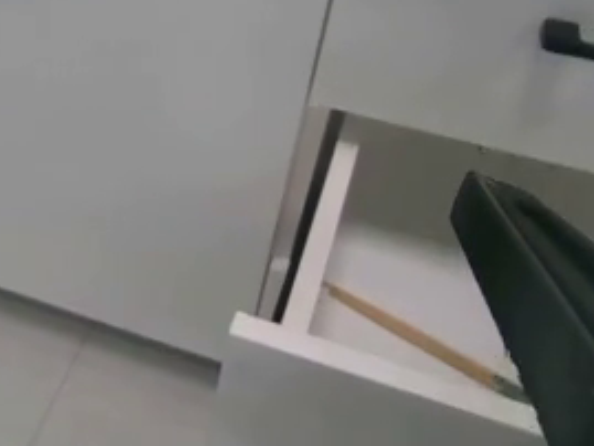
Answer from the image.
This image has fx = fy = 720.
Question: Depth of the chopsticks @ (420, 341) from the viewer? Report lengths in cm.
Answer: 65.6 cm

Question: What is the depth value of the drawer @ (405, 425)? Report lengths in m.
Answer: 0.467 m

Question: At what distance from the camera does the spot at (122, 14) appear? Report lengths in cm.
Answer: 53.6 cm

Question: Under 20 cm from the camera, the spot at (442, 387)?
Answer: no

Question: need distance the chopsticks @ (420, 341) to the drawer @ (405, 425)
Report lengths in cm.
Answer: 19.4 cm

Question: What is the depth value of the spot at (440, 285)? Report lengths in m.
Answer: 0.704 m

